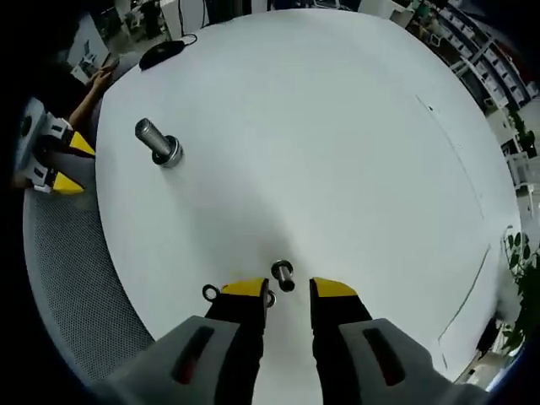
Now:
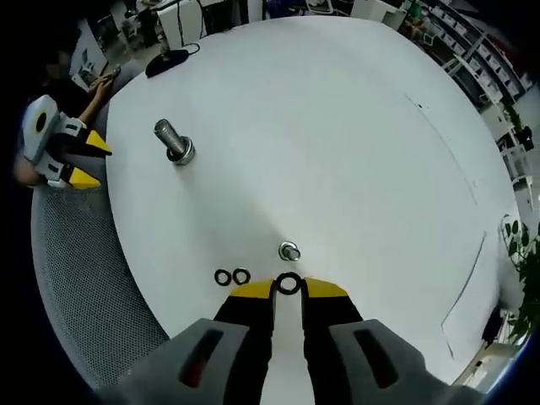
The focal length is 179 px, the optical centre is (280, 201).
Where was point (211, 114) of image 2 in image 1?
[202, 109]
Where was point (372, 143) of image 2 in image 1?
[381, 146]
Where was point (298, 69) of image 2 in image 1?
[301, 61]
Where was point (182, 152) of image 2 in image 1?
[168, 153]
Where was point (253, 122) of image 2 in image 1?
[248, 119]
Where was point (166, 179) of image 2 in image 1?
[152, 182]
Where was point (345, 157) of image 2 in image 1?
[351, 162]
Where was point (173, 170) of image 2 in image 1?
[159, 172]
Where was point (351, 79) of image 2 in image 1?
[359, 75]
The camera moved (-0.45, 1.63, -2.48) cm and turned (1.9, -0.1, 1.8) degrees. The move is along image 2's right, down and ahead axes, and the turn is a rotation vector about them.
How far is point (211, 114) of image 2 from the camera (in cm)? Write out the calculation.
Match in image 1: (202, 109)
Lens distortion: too large to triangulate
Depth by eye ~ 22.2 cm
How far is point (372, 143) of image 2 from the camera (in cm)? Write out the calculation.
Match in image 1: (381, 146)
Lens distortion: too large to triangulate
Depth by eye ~ 22.1 cm
